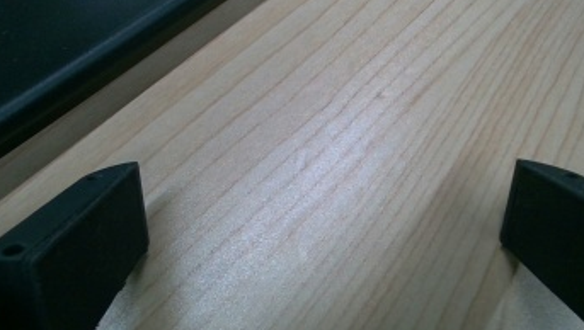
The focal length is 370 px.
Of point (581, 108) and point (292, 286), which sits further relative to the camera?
point (581, 108)

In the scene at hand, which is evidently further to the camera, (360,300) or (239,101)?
(239,101)

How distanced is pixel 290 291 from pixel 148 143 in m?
0.064

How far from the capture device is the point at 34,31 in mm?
132

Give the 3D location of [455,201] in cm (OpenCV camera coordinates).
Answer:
(4.9, 1.1, 11.3)

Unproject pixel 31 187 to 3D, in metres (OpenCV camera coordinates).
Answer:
(-0.078, 0.007, 0.109)

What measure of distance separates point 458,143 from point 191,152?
86 millimetres

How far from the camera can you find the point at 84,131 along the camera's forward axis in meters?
0.120

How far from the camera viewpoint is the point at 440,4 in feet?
0.482

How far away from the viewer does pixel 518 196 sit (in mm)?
89

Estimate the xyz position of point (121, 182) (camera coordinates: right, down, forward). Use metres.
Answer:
(-0.035, 0.004, 0.076)

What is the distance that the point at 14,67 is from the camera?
125 mm

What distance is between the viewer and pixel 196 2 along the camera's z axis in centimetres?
13.8

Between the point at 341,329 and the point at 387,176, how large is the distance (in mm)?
46

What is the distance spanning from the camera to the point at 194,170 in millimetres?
115

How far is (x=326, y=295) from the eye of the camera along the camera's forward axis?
3.98 inches

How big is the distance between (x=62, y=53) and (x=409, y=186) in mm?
127

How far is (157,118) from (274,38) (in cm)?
5.3

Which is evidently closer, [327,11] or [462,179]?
[462,179]

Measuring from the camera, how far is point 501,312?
0.100 meters

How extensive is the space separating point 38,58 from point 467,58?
0.154 m
